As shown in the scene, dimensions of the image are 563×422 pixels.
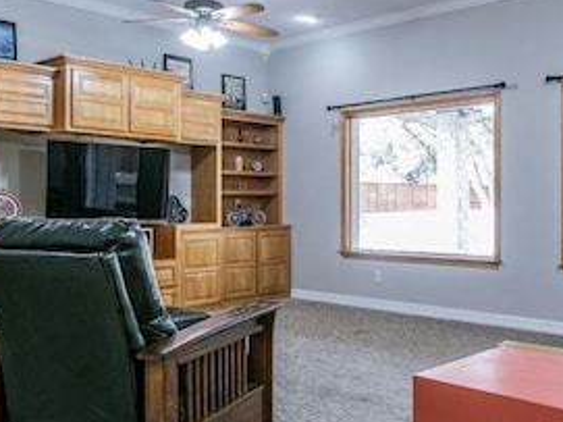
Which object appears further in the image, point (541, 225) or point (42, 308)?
point (541, 225)

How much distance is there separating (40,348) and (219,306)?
14.8 feet

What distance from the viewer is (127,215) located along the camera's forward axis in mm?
6194

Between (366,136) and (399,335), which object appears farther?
(366,136)

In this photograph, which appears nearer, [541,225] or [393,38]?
[541,225]

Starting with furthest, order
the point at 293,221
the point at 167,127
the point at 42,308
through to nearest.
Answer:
the point at 293,221, the point at 167,127, the point at 42,308

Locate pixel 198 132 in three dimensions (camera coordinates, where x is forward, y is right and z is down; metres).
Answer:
(6.47, -0.81, -0.80)

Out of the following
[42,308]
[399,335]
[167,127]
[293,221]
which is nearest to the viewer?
[42,308]

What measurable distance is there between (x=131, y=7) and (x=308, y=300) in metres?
3.53

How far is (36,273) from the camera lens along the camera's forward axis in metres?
2.09

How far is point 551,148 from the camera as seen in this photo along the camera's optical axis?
5144mm

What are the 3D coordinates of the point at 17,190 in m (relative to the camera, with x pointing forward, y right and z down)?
(5.71, -2.26, -0.18)

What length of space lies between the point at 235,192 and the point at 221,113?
969 mm

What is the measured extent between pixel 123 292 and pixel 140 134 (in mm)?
4093

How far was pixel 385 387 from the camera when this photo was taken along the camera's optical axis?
12.3 feet

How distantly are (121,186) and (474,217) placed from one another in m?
3.30

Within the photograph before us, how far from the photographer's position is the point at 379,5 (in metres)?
5.98

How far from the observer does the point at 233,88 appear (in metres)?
7.29

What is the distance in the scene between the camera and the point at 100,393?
6.98ft

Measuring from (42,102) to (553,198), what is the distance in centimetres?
431

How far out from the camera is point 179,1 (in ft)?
20.0

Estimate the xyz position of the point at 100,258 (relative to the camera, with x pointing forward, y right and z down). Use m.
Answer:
(1.99, -0.54, 0.14)

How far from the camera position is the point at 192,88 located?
6.93 meters
